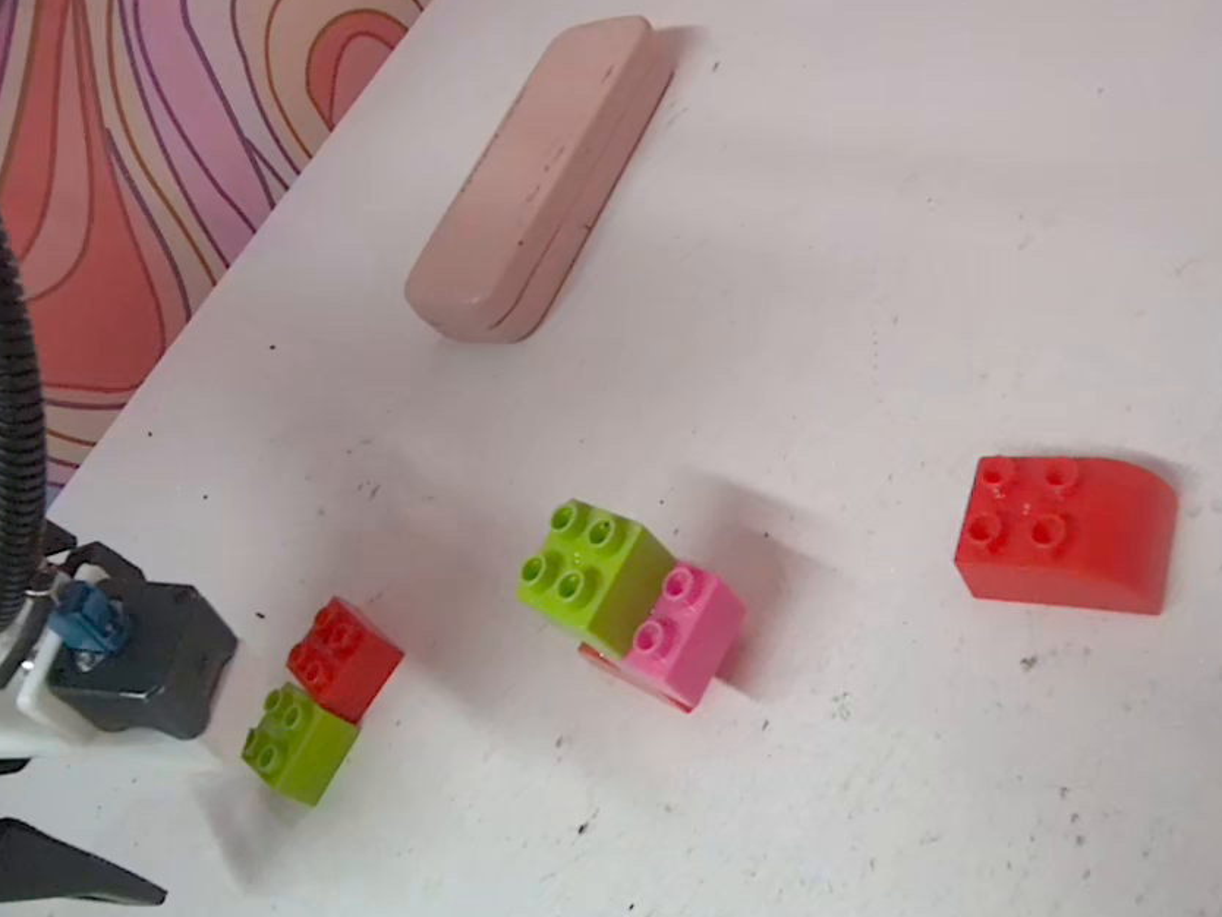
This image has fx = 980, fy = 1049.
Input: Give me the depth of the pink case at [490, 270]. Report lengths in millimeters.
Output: That's 432 millimeters.
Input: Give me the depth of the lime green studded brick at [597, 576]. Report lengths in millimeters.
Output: That's 268 millimeters.
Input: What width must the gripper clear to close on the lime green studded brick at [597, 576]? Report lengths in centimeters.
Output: Close to 4 centimeters.
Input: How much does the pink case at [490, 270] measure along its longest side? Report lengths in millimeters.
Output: Approximately 170 millimeters.
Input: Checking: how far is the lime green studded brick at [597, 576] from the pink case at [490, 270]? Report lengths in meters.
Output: It comes to 0.22 meters.
